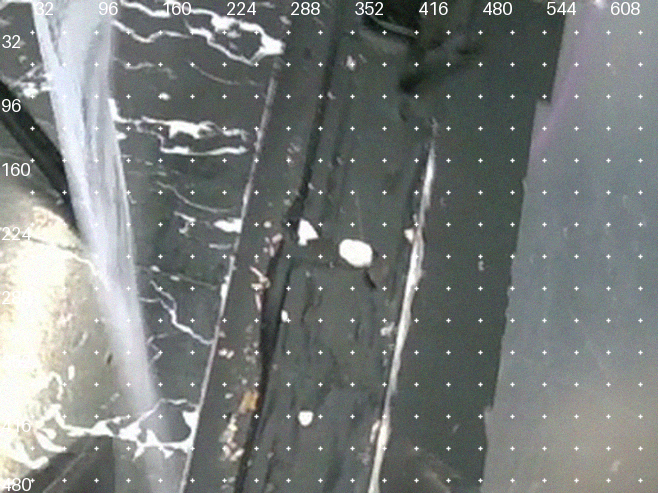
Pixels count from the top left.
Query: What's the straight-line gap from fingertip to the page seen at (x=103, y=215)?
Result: About 27 cm
